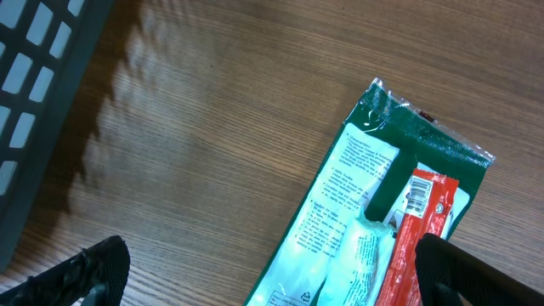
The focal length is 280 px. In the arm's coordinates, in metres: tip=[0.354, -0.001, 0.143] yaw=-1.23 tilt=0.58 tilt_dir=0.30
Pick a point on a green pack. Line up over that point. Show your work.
Green pack: at (392, 140)
Where the gripper would land: (267, 211)
Error right in the picture ≈ 0.113 m
Error up in the picture ≈ 0.065 m
Picture right, in the arm's axes = (cos(yaw), sin(yaw)) = (cos(-1.23), sin(-1.23)) = (0.334, -0.942)
Picture up, in the arm's axes = (-sin(yaw), cos(yaw)) = (0.942, 0.334)
Move = error right · picture right + error up · picture up = 0.113 · (0.334, -0.942) + 0.065 · (0.942, 0.334) = (0.099, -0.085) m
New position = tip + move = (0.354, -0.001) + (0.099, -0.085) = (0.453, -0.086) m
Distance to move = √(0.099² + (-0.085)²) = 0.130 m
Lined up before the move (within 0.02 m)? 0.130 ≥ 0.02, so no
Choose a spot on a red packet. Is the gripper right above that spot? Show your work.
Red packet: at (433, 188)
Where the gripper would land: (267, 211)
Error right in the picture ≈ 0.132 m
Error up in the picture ≈ 0.022 m
Picture right, in the arm's axes = (cos(yaw), sin(yaw)) = (cos(-1.23), sin(-1.23)) = (0.334, -0.942)
Picture up, in the arm's axes = (-sin(yaw), cos(yaw)) = (0.942, 0.334)
Move = error right · picture right + error up · picture up = 0.132 · (0.334, -0.942) + 0.022 · (0.942, 0.334) = (0.065, -0.117) m
New position = tip + move = (0.354, -0.001) + (0.065, -0.117) = (0.419, -0.118) m
Distance to move = √(0.065² + (-0.117)²) = 0.134 m
Lined up (within 0.02 m)? 0.134 ≥ 0.02, so no
